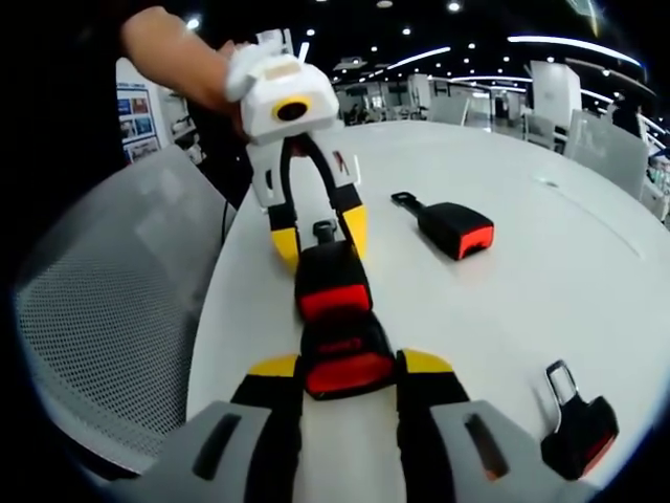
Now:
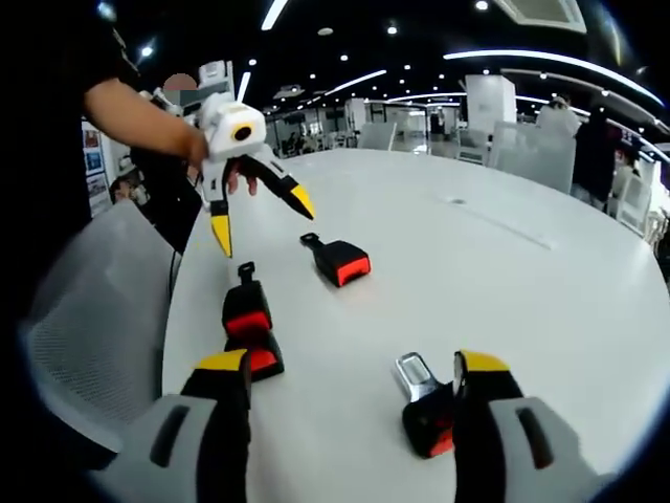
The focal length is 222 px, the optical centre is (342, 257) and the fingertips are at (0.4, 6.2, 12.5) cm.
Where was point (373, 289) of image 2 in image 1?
[496, 269]
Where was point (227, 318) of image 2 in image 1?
[302, 293]
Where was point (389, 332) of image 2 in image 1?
[526, 330]
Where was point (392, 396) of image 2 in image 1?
[532, 420]
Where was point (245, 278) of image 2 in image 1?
[324, 238]
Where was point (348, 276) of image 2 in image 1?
[468, 247]
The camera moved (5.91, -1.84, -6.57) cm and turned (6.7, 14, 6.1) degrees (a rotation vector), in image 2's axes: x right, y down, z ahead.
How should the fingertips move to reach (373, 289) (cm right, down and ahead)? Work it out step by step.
In image 1: (496, 269)
Lens distortion: too large to triangulate
Depth ≈ 25.0 cm
Right of the camera = (x − centre x) × depth ÷ focal length = (373 − 342) × 25.0 ÷ 222 = 3.5 cm
Down from the camera = (y − centre y) × depth ÷ focal length = (289 − 257) × 25.0 ÷ 222 = 3.6 cm
From the fingertips = (right, down, depth) − fingertips = (3.5, 3.6, 25.0) − (0.4, 6.2, 12.5) = (3.1, -2.6, 12.5) cm
Between the fingers? no
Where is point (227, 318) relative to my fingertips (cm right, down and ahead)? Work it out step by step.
In image 1: (302, 293)
Lens distortion: too large to triangulate
Depth ≈ 18.8 cm
Right of the camera ≈ -11.1 cm
Down from the camera ≈ 5.9 cm
From the fingertips = (right, down, depth) − fingertips = (-11.1, 5.9, 18.8) − (0.4, 6.2, 12.5) = (-11.5, -0.3, 6.3) cm
Between the fingers? no
